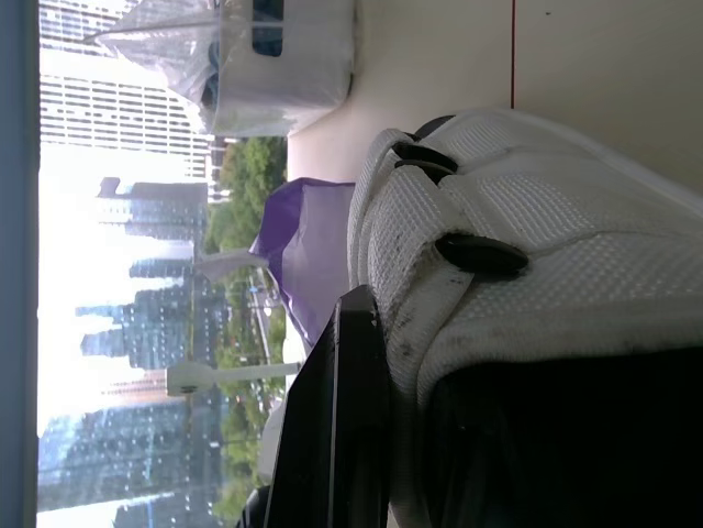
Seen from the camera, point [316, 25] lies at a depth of 34 cm.
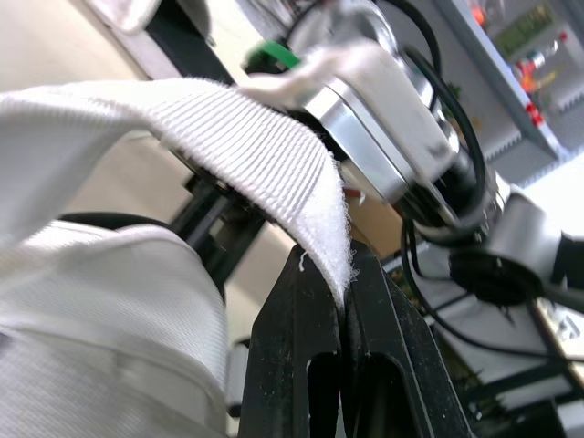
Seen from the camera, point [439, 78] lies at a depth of 17 cm.
